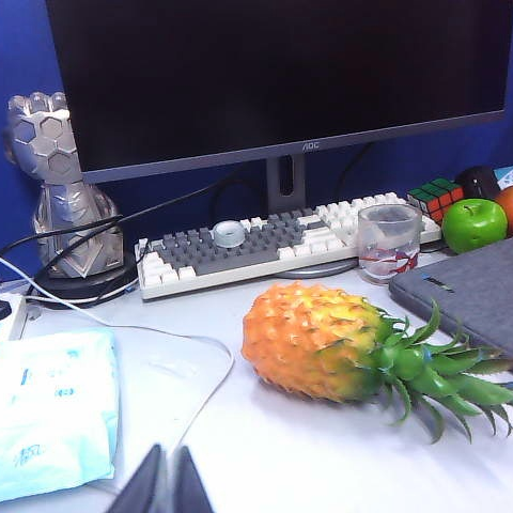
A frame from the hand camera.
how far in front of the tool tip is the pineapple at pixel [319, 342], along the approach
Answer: ~0.246 meters
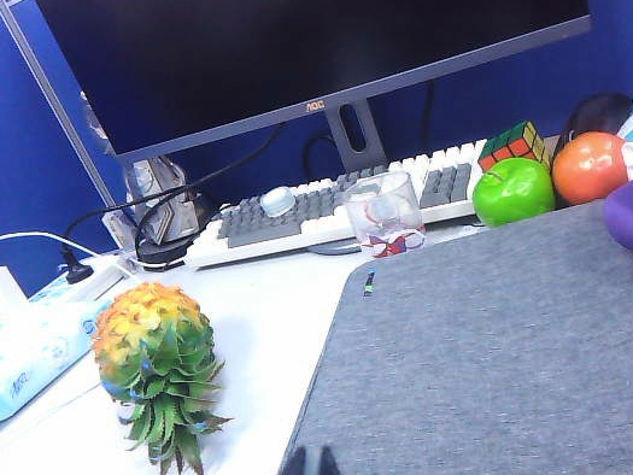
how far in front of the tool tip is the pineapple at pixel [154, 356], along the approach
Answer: ~0.260 meters
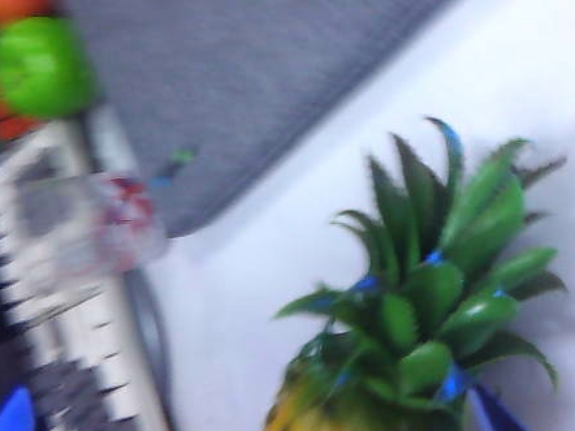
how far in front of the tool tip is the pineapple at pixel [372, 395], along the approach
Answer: ~0.082 meters
